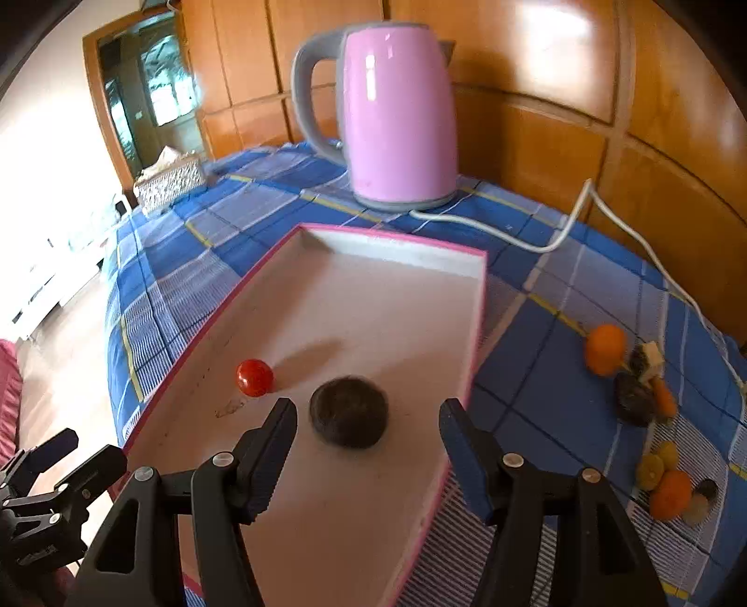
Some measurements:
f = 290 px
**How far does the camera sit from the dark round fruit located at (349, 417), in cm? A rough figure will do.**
15

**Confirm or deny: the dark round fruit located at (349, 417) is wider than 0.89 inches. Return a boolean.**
true

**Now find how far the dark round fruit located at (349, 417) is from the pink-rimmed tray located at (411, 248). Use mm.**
162

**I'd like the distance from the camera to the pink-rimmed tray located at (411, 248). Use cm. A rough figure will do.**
25

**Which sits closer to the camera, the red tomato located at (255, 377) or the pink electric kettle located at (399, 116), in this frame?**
red tomato

